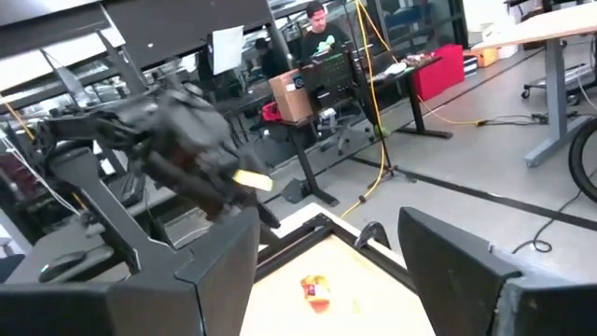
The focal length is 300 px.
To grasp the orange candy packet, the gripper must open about two inches.
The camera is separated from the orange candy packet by twenty-two inches.
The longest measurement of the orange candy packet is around three inches.
